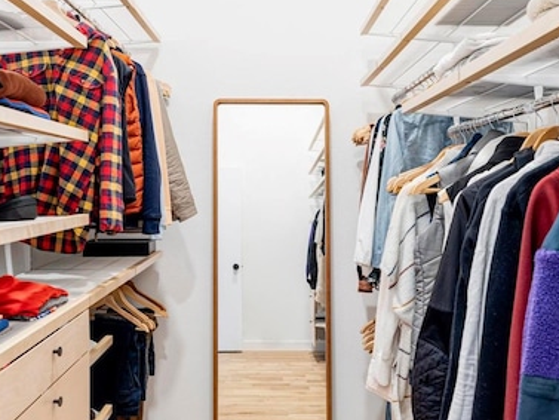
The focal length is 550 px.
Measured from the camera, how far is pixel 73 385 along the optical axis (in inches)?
58.0

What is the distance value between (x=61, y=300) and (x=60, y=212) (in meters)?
0.38

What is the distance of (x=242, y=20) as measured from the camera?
2633mm

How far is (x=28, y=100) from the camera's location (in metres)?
1.34

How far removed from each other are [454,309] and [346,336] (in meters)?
1.56

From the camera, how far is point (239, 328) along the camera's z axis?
2.65 metres

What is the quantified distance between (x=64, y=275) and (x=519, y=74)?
5.27 ft

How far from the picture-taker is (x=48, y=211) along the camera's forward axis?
175 centimetres

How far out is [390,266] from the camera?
5.35ft

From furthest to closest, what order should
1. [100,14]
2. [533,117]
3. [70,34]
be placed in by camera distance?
1. [100,14]
2. [533,117]
3. [70,34]

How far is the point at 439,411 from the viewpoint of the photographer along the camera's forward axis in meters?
1.28

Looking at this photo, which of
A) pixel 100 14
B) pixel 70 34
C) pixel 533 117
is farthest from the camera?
pixel 100 14

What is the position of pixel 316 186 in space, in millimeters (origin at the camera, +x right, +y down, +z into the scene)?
(173, -113, 2664)

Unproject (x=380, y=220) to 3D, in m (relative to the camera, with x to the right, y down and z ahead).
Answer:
(0.37, 0.04, 2.09)

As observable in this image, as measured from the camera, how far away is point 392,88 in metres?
2.67

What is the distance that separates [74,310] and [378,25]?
1.87 meters

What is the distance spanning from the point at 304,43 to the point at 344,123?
0.42m

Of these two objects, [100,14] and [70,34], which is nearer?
[70,34]

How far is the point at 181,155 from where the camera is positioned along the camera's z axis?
8.64ft

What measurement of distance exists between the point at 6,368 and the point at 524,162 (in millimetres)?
1134

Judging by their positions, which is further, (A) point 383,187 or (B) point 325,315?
(B) point 325,315

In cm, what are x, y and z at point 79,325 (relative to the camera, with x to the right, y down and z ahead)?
(-56, 32, 152)
